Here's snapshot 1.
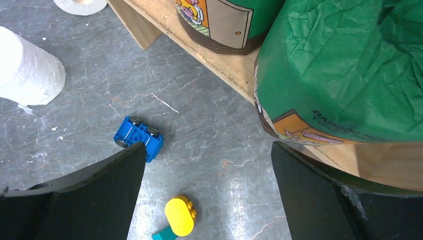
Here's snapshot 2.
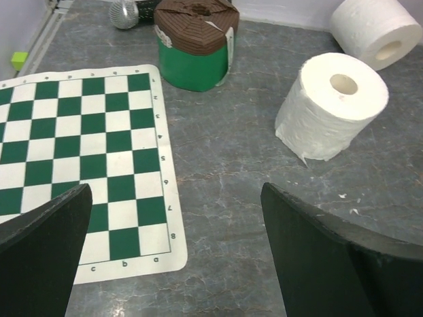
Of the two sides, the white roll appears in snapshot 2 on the right.
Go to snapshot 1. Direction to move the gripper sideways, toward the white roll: left.
